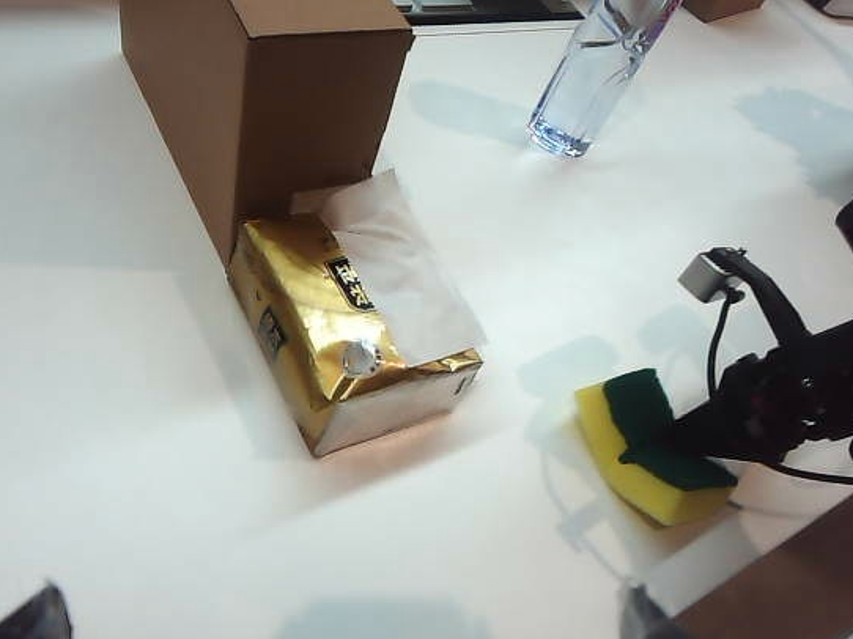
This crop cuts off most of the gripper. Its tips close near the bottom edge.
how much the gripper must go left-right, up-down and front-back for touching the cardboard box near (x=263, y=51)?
Left: 64 mm / up: 29 mm / forward: 296 mm.

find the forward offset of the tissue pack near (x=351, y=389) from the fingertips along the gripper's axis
About 245 mm.

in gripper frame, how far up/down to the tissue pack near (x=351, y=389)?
Down: 129 mm.

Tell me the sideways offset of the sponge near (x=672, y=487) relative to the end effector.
Right: 164 mm.

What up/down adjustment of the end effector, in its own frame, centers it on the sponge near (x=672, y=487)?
Down: 215 mm.

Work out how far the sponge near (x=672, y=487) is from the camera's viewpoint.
About 433 mm.

